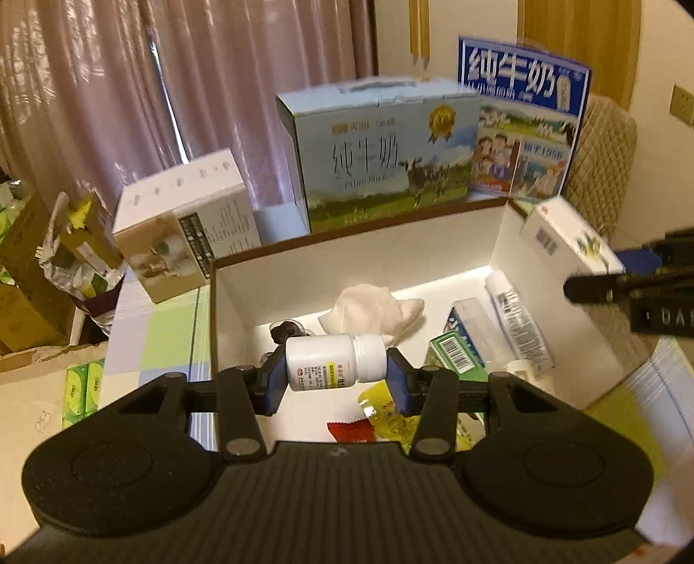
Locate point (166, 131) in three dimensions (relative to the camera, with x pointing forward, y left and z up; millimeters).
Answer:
(1071, 689, 576)

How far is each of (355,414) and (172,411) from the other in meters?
0.260

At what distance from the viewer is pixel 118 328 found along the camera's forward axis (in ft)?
1.272

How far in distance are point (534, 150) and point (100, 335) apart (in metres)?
1.286

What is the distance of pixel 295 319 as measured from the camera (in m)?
0.387

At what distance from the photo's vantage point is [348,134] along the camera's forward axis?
14.47 inches

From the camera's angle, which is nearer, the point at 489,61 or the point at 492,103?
the point at 489,61

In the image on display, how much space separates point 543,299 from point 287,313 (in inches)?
11.88

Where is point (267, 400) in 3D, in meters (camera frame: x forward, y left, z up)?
(0.102, 0.024, -0.042)

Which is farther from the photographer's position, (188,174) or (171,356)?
(188,174)

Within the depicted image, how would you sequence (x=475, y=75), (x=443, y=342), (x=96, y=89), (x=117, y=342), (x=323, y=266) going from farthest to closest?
(x=96, y=89) → (x=475, y=75) → (x=117, y=342) → (x=323, y=266) → (x=443, y=342)

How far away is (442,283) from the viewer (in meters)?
0.408

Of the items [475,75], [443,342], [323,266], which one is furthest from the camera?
[475,75]

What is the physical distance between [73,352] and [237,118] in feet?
3.427

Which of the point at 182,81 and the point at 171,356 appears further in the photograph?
the point at 182,81

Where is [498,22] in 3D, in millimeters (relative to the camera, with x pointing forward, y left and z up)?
(438, -317, 505)

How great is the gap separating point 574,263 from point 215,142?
4.455 ft

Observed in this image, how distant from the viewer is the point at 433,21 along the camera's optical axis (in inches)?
24.64

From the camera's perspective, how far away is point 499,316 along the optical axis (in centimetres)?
35.8

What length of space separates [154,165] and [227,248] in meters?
1.097

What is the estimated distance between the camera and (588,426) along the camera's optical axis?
0.054 meters

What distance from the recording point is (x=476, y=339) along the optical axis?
28.6 cm

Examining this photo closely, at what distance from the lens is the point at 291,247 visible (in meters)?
0.314
